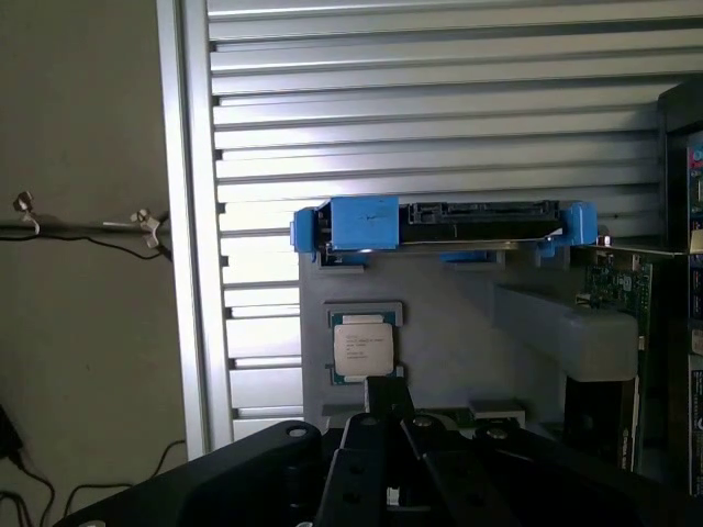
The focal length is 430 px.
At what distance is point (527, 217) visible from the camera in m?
0.17

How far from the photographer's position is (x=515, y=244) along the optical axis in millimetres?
175

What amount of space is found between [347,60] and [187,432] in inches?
12.01

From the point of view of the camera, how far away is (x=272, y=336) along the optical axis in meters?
0.33

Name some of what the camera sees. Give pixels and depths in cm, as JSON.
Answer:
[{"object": "holder", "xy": [461, 331], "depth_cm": 32.0}, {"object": "cpu", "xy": [363, 349], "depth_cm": 30.6}, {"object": "hard drive", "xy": [441, 224], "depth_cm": 16.9}]

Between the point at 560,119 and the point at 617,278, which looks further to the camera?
the point at 560,119

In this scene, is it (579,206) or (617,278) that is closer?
(579,206)

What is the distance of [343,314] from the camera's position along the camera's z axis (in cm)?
31.0

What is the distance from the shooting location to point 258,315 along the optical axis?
0.33m

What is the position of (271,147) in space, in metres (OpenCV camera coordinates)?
(-0.059, -0.090, 0.321)

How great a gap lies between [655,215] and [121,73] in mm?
1236

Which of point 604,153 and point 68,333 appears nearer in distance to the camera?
point 604,153

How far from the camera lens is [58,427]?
1183 mm

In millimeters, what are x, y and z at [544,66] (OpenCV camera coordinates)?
(142, -148, 314)

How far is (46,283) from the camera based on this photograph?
1.16m

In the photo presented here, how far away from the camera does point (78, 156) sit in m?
1.13

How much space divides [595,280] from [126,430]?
4.144 ft

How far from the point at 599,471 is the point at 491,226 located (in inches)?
3.93
